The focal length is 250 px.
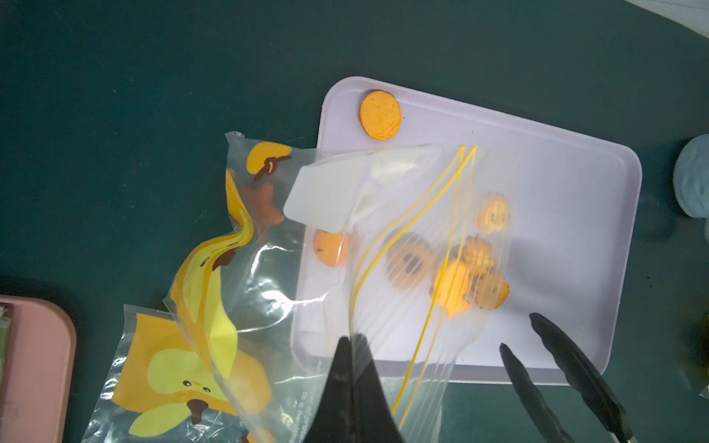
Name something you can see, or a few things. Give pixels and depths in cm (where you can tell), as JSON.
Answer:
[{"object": "clear resealable bag", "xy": [403, 215]}, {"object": "plain round", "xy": [381, 114], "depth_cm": 23.8}, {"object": "dark brown star", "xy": [264, 203]}]

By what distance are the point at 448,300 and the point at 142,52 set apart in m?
0.361

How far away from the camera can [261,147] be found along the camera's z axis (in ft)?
0.735

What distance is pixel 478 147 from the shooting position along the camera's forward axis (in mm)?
261

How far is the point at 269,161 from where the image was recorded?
22.5 cm

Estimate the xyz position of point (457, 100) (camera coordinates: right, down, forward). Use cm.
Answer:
(11.1, -11.0, 25.8)

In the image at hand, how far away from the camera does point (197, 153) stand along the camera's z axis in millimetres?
219

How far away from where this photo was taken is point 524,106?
271 mm

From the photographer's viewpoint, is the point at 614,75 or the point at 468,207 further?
the point at 614,75

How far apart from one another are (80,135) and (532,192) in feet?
1.420

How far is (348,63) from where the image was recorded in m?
0.237

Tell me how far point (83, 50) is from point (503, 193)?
404 mm

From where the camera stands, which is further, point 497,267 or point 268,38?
point 497,267

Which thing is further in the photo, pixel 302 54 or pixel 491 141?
pixel 491 141

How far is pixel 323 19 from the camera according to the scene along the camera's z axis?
0.231 meters

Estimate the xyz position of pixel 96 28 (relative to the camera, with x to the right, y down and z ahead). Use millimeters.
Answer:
(-207, -141, 202)

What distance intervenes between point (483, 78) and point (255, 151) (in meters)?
0.243

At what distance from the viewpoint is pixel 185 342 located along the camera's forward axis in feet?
0.710
